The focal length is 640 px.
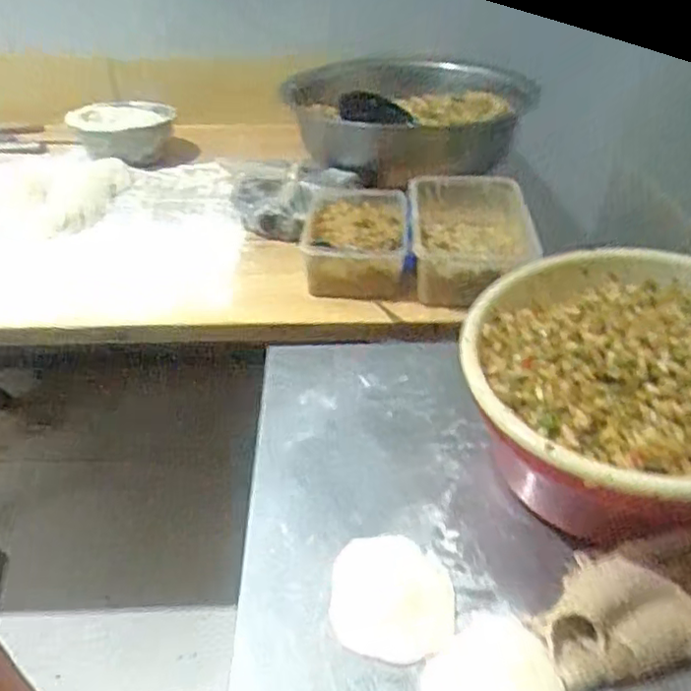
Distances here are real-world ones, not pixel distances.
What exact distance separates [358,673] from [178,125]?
1311 mm

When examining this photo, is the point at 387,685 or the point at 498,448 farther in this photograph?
the point at 498,448

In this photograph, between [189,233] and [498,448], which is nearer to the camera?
[498,448]

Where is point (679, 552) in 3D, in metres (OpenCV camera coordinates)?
(0.253, 0.157, 0.485)

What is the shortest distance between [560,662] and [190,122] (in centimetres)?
131.3

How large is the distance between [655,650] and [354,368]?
379 millimetres

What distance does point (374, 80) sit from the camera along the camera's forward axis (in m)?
1.439

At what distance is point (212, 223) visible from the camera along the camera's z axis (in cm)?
115.0

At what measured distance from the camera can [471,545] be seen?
533mm

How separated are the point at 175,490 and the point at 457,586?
2.845 ft

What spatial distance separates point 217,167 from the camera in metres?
1.182

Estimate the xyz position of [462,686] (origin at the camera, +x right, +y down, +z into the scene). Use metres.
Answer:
(0.079, 0.231, 0.434)

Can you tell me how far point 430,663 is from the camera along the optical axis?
1.476ft

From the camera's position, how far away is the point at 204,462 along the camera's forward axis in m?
1.199

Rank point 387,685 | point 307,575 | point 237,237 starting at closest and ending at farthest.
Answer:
point 387,685 < point 307,575 < point 237,237

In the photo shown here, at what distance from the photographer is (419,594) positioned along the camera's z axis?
0.492 metres

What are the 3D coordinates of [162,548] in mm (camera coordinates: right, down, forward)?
(-373, 415, 1307)

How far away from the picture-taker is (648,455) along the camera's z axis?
1.501 feet

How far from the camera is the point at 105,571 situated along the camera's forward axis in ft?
4.393

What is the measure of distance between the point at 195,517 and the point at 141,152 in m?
0.708

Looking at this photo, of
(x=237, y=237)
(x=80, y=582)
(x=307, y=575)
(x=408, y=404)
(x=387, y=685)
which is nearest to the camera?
(x=387, y=685)

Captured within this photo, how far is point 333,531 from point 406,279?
1.481ft

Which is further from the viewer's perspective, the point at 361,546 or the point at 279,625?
the point at 361,546
